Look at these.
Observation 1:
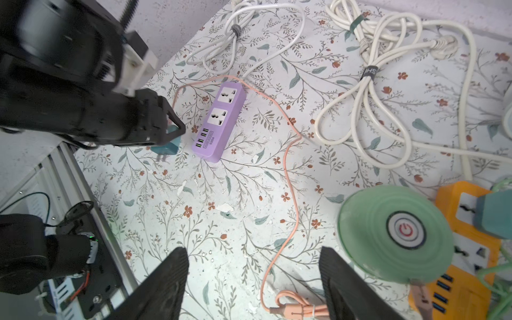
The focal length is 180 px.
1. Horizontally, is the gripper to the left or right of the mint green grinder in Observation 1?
Left
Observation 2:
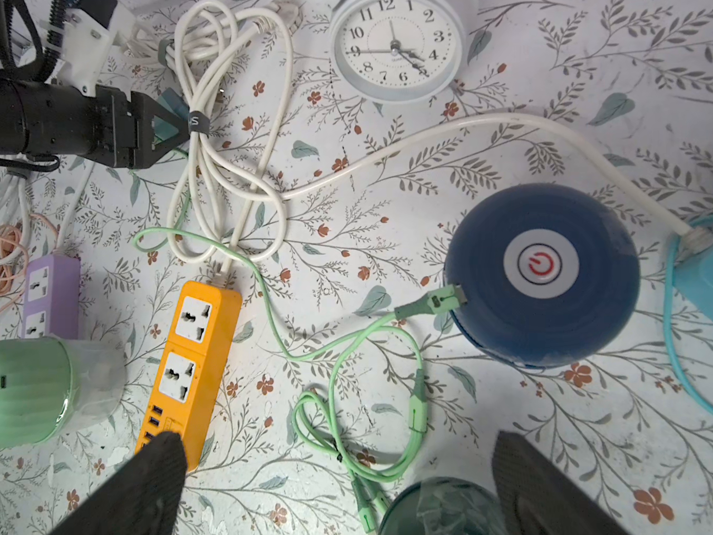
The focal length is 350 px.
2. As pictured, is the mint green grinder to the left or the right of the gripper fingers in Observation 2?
Left
